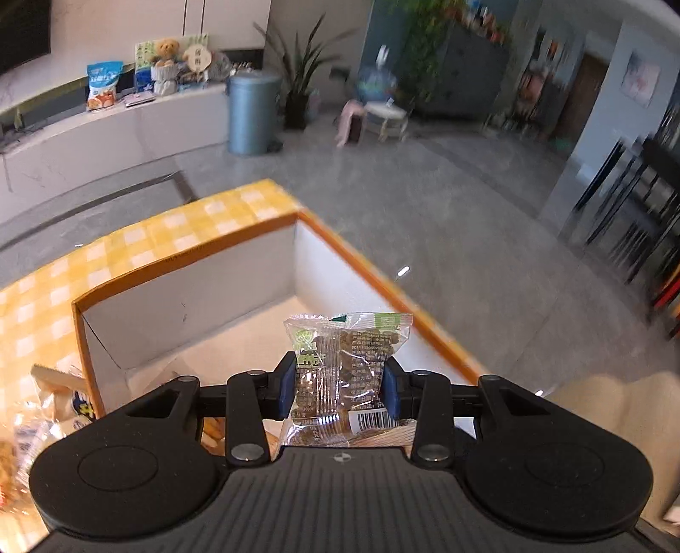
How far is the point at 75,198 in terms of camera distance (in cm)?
95.4

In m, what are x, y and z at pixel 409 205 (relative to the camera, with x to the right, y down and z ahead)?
(0.277, -0.312, 1.260)

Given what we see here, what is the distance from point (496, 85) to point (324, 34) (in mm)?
1750

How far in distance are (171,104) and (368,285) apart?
1381mm

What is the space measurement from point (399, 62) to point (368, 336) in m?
2.381

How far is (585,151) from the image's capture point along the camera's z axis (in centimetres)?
246.7

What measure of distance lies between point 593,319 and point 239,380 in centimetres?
141.1

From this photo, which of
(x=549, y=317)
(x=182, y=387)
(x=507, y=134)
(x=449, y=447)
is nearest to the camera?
(x=449, y=447)

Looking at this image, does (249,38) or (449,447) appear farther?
(249,38)

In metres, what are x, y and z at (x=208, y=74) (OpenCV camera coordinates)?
(-0.651, -1.002, 1.198)

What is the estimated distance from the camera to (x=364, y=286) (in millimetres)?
243

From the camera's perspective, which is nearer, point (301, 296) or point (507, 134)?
point (301, 296)

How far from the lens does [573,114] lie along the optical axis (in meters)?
3.084

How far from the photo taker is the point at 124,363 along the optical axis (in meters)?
0.216

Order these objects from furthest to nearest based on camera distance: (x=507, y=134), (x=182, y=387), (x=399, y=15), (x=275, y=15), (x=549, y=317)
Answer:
1. (x=507, y=134)
2. (x=399, y=15)
3. (x=275, y=15)
4. (x=549, y=317)
5. (x=182, y=387)

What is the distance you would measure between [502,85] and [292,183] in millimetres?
2827

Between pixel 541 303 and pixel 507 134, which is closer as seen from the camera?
pixel 541 303

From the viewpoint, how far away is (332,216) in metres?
1.110

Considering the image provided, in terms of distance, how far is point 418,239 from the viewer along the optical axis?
3.658 feet

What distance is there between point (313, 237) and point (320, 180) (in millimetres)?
1080

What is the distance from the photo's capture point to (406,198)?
4.264 feet

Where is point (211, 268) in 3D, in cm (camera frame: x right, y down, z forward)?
(-10.1, -1.0, 23.3)

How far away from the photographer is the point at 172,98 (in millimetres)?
1075
